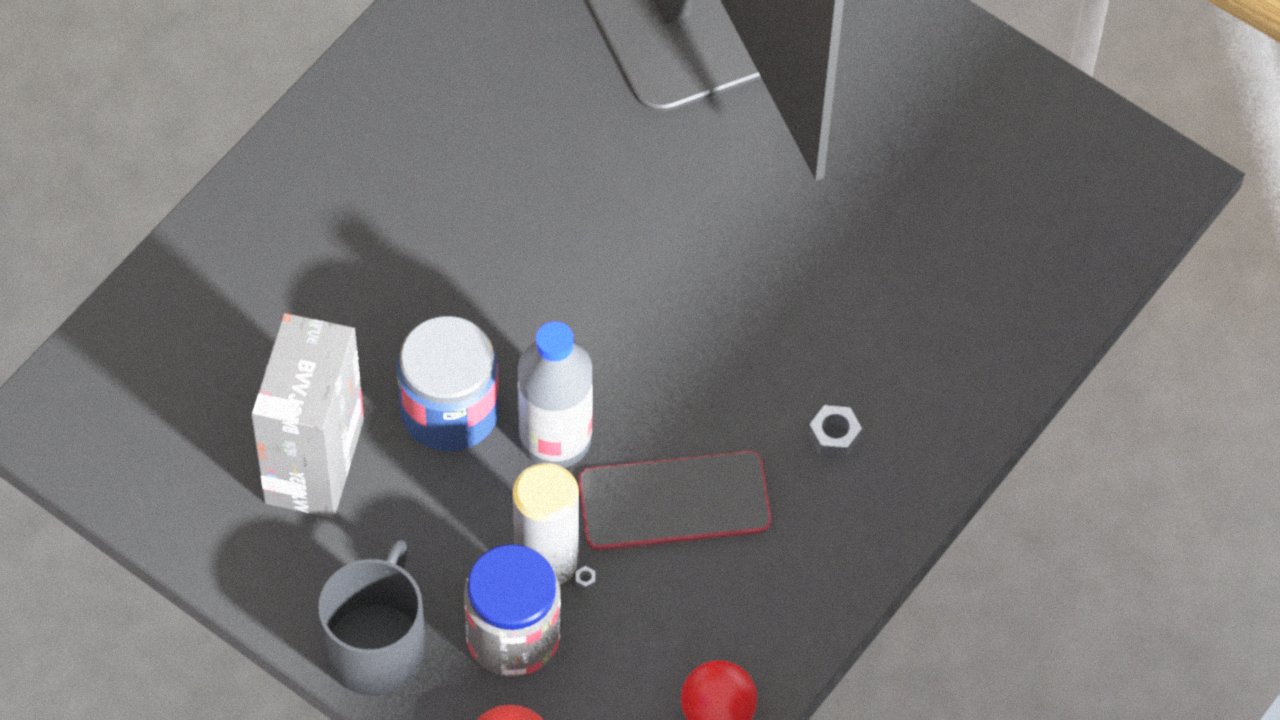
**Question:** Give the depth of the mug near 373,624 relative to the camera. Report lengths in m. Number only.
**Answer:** 3.25

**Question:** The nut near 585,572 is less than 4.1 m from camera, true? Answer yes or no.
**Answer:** yes

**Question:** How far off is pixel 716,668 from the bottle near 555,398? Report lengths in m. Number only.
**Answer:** 0.26

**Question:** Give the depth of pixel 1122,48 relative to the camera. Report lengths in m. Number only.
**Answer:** 4.57

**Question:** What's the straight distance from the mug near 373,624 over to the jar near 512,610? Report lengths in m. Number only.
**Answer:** 0.16

